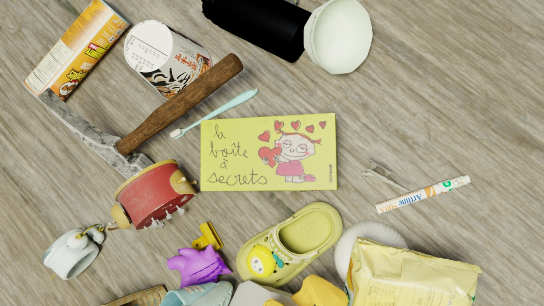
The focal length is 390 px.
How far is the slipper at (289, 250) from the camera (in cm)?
61.4
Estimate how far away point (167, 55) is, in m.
0.61
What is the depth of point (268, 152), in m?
0.60
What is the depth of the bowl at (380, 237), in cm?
59.2
